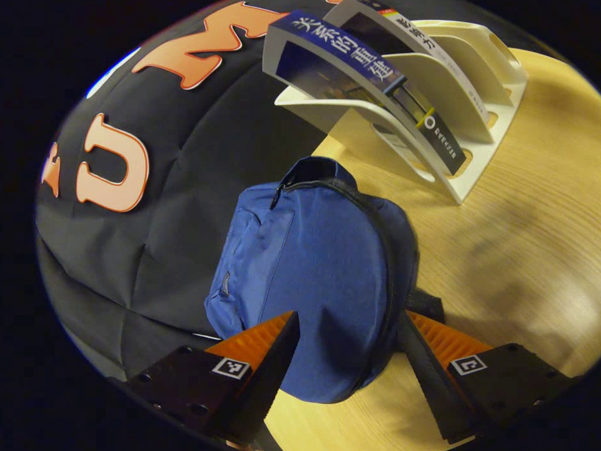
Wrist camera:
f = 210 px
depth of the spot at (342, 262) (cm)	18
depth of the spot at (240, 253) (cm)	35
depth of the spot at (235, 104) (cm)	41
